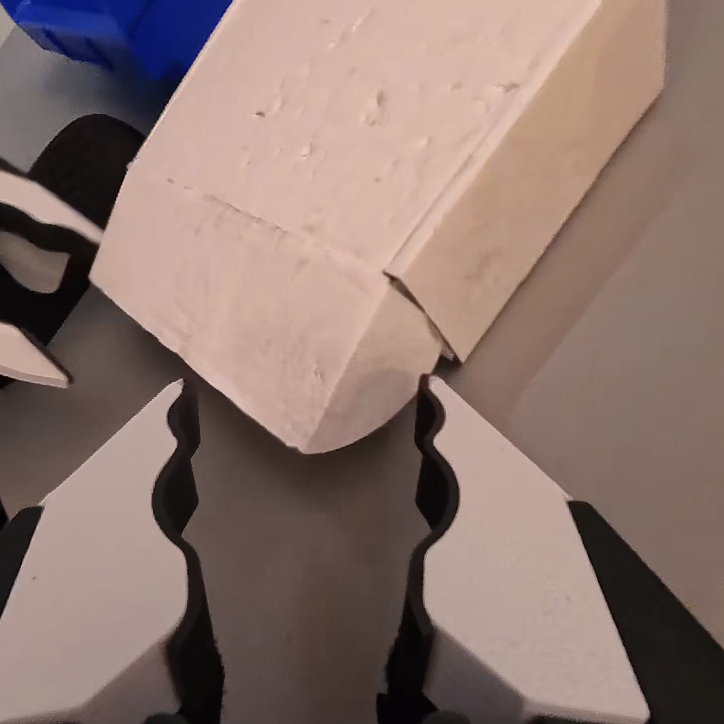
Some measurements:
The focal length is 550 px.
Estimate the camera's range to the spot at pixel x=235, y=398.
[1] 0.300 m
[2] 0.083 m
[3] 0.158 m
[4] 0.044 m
3
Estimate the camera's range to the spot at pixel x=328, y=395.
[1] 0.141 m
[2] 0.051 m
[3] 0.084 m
1
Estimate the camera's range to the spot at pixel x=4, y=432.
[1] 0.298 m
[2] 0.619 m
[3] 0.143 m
1
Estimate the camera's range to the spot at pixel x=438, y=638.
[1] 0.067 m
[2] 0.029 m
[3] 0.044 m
1
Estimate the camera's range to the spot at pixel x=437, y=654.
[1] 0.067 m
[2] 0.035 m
1
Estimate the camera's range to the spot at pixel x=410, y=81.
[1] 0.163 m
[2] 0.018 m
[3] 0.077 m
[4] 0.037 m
1
